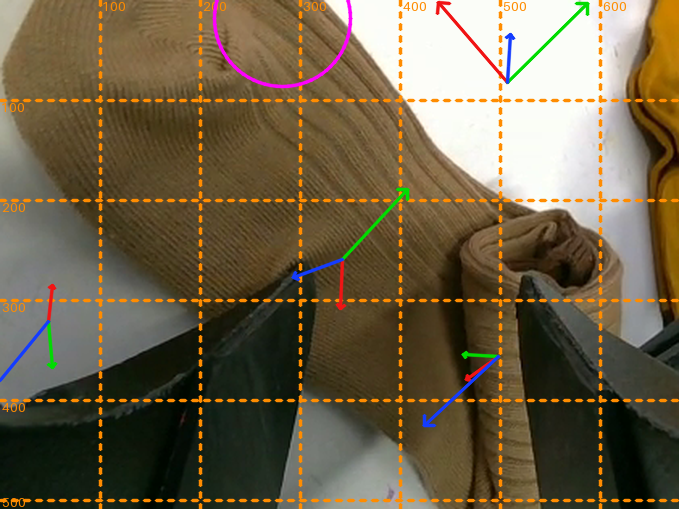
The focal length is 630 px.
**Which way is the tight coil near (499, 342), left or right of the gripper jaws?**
right

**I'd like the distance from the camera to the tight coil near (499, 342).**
roughly 17.0 centimetres

